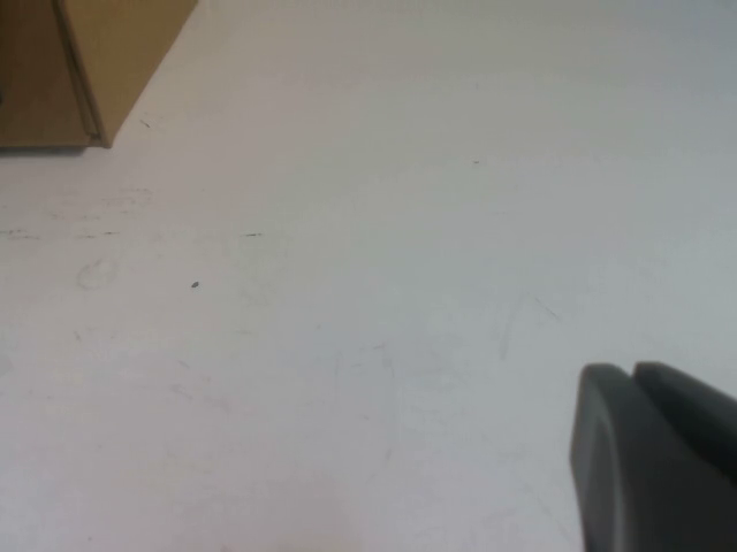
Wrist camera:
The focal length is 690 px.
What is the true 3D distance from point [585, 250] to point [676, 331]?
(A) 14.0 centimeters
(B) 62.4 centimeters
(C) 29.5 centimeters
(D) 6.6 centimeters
D
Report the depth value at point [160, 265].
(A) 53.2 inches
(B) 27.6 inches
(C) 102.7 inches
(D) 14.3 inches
D
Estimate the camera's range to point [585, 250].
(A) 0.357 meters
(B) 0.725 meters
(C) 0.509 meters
A
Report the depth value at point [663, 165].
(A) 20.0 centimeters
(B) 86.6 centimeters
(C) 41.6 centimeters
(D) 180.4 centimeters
C
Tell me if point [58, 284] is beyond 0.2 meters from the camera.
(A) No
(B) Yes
B
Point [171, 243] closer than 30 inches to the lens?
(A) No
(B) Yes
B
